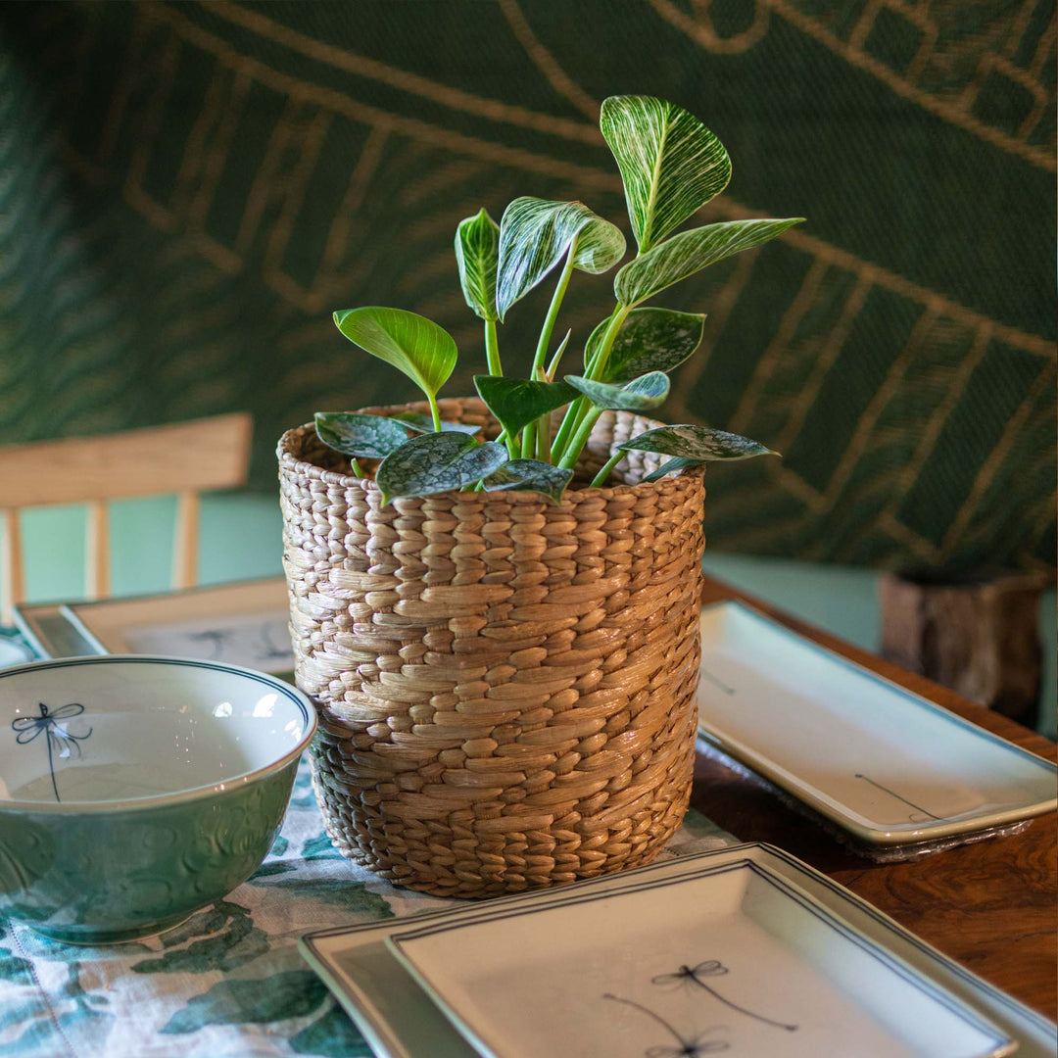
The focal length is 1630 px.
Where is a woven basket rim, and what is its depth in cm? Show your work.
Pixel: (502, 495)
Endpoints: (276, 454), (701, 476)
Size in pixels = √((701 - 276)² + (476 - 454)²) = 426 px
Real size ≈ 20.1 cm
Depth = focal length · real size / size in pixels = 1630 · 20.1 / 426 = 76.9 cm
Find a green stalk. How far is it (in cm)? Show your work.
Pixel: (543, 423)
Endpoints: (530, 457), (574, 237)
Size in pixels = √((574 - 530)² + (457 - 237)²) = 224 px
Real size ≈ 11.1 cm
Depth = focal length · real size / size in pixels = 1630 · 11.1 / 224 = 80.8 cm
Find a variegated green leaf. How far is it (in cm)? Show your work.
Pixel: (692, 255)
Endpoints: (613, 289), (802, 216)
Size in pixels = √((802 - 613)² + (289 - 216)²) = 203 px
Real size ≈ 9.1 cm
Depth = focal length · real size / size in pixels = 1630 · 9.1 / 203 = 73.1 cm
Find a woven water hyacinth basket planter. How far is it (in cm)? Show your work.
Pixel: (499, 665)
Endpoints: (397, 411), (579, 877)
Size in pixels = √((579 - 397)² + (877 - 411)²) = 500 px
Real size ≈ 23.8 cm
Depth = focal length · real size / size in pixels = 1630 · 23.8 / 500 = 77.6 cm
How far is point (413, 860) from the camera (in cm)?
80.3
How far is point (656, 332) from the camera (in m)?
0.778
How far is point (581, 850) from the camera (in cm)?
79.7
